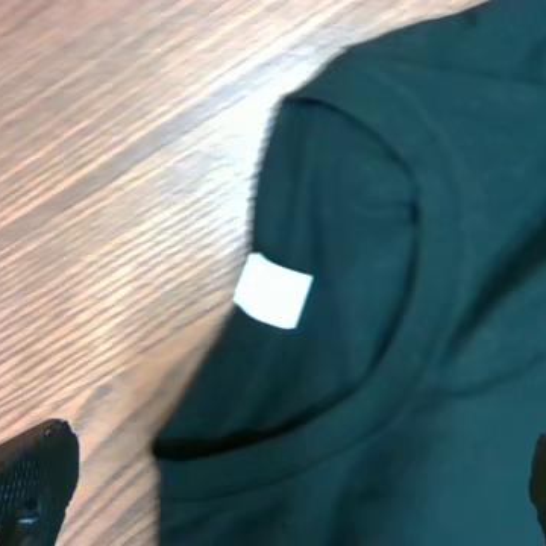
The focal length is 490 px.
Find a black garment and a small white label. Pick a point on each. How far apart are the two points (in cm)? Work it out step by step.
Black garment: pixel (524, 197), depth ≈ 24.2 cm
Small white label: pixel (273, 287), depth ≈ 24.1 cm
Gap in the image plane ≈ 13.1 cm
Depth gap = 24.2 − 24.1 = 0.1 cm
Straight-line distance = √(gap in the image plane² + depth gap²) = √(13.1² + 0.1²) = 13.1 cm
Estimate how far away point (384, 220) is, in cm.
24.1
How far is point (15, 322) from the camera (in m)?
0.242
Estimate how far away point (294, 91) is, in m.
0.244
